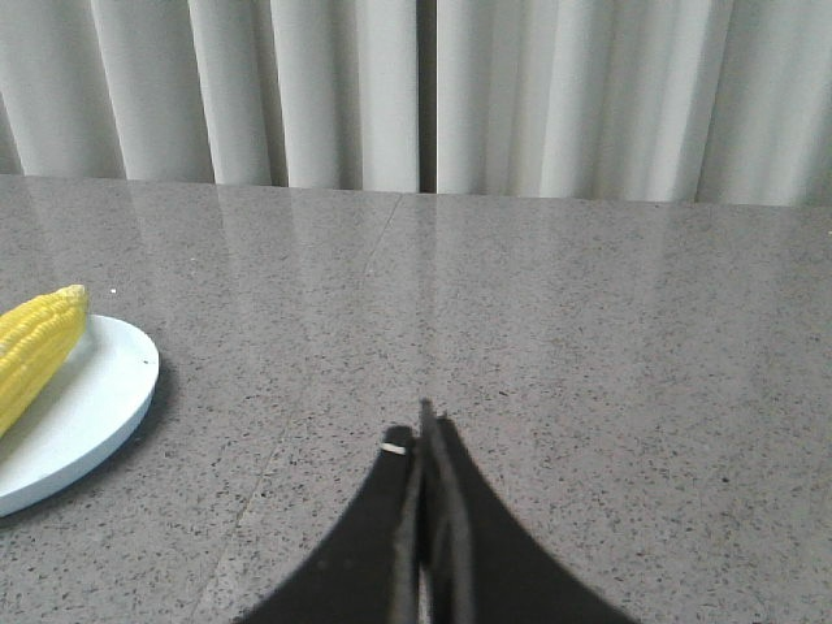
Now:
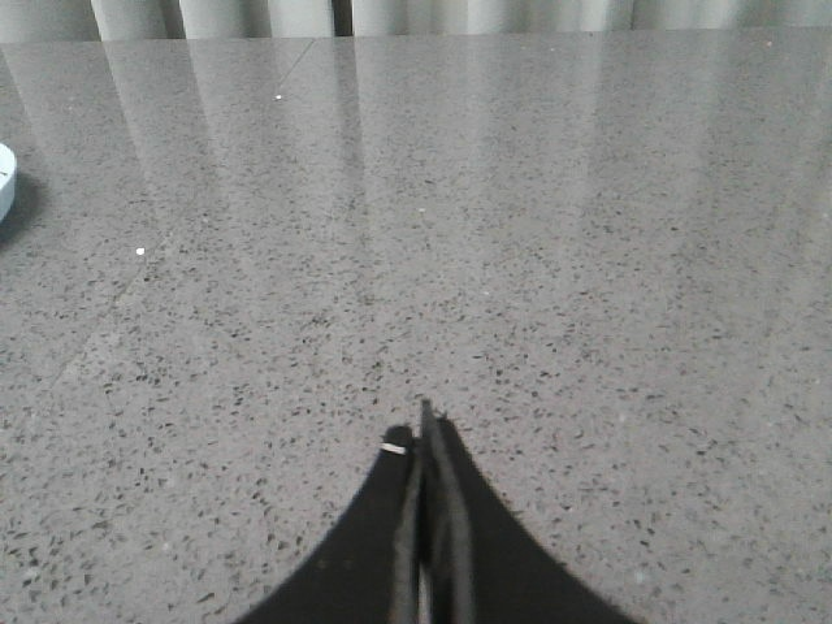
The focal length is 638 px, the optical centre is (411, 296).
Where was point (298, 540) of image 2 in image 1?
out of view
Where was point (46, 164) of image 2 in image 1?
[175, 342]
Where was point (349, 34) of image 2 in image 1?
[431, 190]
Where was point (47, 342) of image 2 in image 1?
[186, 562]
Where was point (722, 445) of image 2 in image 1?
out of view
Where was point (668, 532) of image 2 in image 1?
out of view
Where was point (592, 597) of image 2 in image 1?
on the gripper
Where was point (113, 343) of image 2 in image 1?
[239, 570]
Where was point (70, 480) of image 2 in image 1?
out of view
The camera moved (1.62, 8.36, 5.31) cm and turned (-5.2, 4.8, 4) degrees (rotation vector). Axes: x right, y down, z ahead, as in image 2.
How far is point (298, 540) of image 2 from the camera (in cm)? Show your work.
Match in image 1: out of view, so can't triangulate
Estimated depth ~ 16.5 cm
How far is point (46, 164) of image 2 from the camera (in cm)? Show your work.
Match in image 1: (175, 342)
Lens distortion: small
With the camera's turn undone = (175, 342) rotated by (5.2, -4.8, -4) degrees = (115, 303)
Shift in y = 303 - 164 = 139 px
Pixels from centre = 303 - 296 = 7 px
Depth = (focal length * move down - pixels from centre * move ahead) / shift = (638 * 8.36 - 7 * 5.31) / 139 = (5333.68 - 37.17) / 139 = 5296.51 / 139 = 38.1 cm
